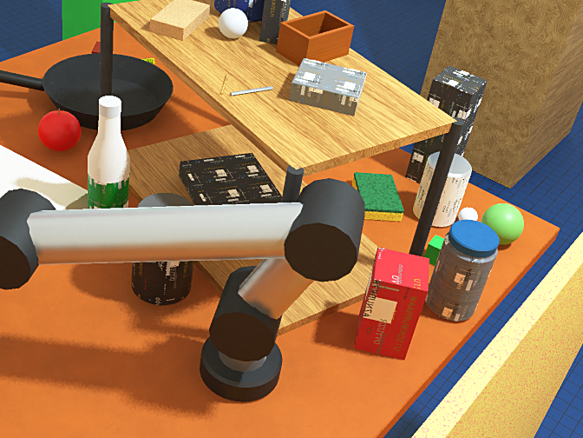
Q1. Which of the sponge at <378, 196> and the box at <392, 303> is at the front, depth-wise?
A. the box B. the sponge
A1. A

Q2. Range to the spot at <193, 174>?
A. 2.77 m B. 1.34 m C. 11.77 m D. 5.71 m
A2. B

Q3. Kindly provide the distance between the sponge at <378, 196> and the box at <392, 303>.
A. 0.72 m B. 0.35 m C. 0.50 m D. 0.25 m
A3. B

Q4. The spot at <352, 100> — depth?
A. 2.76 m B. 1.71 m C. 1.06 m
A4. C

